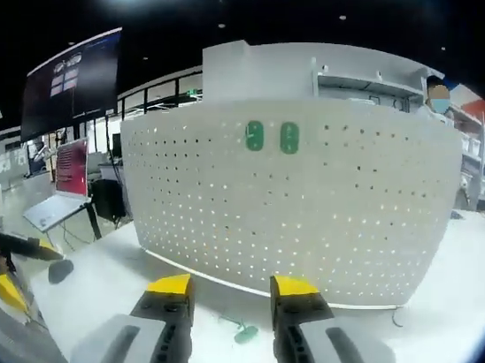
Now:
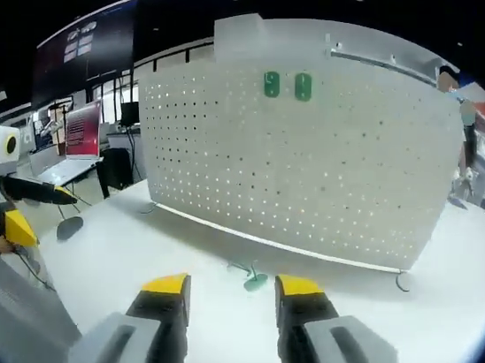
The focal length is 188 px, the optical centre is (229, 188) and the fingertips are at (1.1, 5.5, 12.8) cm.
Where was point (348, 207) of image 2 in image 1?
[340, 257]
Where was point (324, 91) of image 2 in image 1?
[311, 140]
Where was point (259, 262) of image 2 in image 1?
[248, 314]
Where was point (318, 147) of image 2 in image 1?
[305, 201]
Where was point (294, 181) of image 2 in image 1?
[282, 229]
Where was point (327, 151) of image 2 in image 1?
[316, 203]
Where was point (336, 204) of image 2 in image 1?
[328, 255]
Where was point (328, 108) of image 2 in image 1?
[316, 158]
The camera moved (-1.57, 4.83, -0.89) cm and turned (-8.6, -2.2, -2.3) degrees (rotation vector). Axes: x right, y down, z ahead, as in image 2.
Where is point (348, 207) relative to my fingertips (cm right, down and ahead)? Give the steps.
In image 1: (340, 257)
Lens distortion: too large to triangulate
Depth ≈ 27.7 cm
Right of the camera ≈ 20.4 cm
Down from the camera ≈ 3.4 cm
From the fingertips = (right, down, depth) − fingertips = (20.4, 3.4, 27.7) − (1.1, 5.5, 12.8) = (19.3, -2.1, 14.9) cm
Would closing now pinch that exact spot? no
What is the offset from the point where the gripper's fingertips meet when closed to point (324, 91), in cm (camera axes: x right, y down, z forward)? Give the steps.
In image 1: (311, 140)
Lens distortion: too large to triangulate
Depth ≈ 22.8 cm
Right of the camera ≈ 14.2 cm
Down from the camera ≈ -14.6 cm
From the fingertips = (right, down, depth) − fingertips = (14.2, -14.6, 22.8) − (1.1, 5.5, 12.8) = (13.1, -20.1, 10.0) cm
Would closing now pinch that exact spot? no
